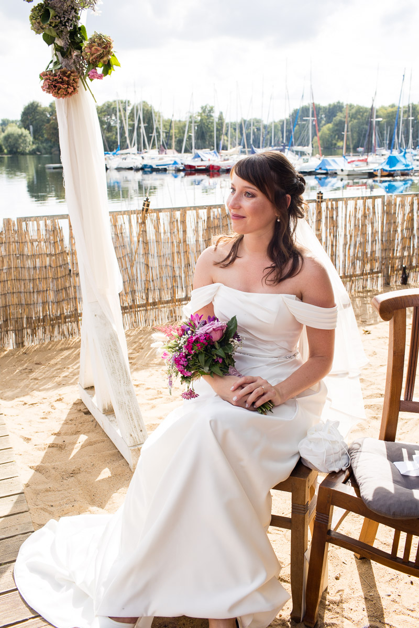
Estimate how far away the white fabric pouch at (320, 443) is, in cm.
164.5
